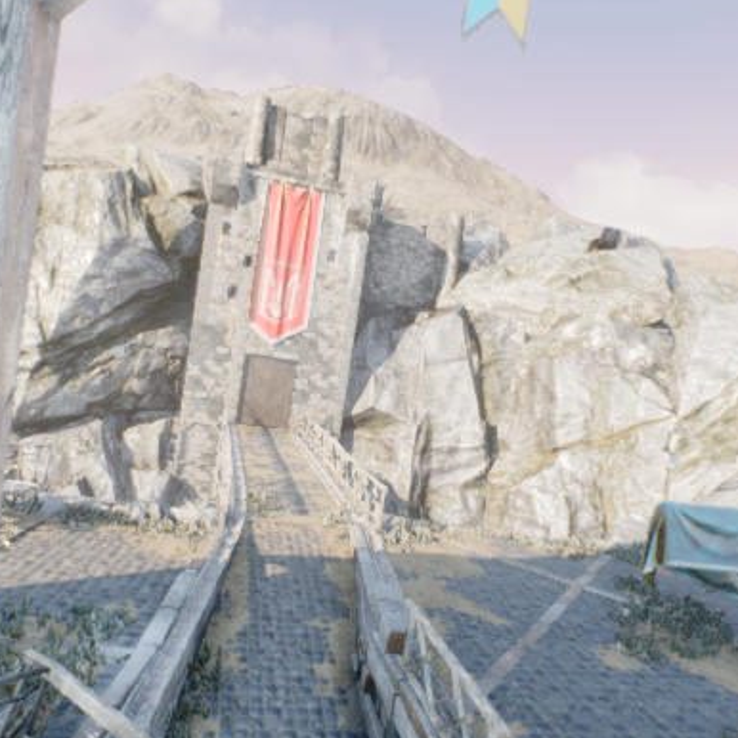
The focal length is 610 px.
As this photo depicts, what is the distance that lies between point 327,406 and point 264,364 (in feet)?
14.3

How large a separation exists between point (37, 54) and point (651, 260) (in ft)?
134

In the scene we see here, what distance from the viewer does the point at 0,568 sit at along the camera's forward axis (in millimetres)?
11219

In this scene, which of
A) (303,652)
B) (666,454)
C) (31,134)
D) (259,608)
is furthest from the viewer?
(666,454)

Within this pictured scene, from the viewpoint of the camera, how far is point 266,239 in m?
33.8

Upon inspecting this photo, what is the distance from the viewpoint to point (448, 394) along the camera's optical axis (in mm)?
35546

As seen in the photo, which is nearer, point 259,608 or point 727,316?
point 259,608

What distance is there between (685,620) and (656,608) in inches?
35.2

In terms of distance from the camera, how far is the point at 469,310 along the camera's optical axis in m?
38.5

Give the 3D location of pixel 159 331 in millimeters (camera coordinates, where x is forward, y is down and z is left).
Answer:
(34216, -2072, 11815)

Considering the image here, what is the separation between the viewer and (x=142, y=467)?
32798 millimetres

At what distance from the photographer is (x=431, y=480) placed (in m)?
34.0

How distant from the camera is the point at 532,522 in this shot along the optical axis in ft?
97.9

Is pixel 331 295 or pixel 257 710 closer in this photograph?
pixel 257 710

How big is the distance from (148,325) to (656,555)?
29.8 meters

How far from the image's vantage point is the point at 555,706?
9.45 m

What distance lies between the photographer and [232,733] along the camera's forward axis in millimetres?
9487

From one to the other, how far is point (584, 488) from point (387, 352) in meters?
14.0

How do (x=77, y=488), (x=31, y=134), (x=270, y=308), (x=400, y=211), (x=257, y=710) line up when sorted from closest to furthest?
(x=31, y=134) → (x=257, y=710) → (x=77, y=488) → (x=270, y=308) → (x=400, y=211)

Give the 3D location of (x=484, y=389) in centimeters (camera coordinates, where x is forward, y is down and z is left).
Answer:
(3598, 121, -674)

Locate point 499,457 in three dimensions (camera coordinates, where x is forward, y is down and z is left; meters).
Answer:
(33.68, 4.91, -7.16)

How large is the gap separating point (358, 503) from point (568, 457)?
14.8m
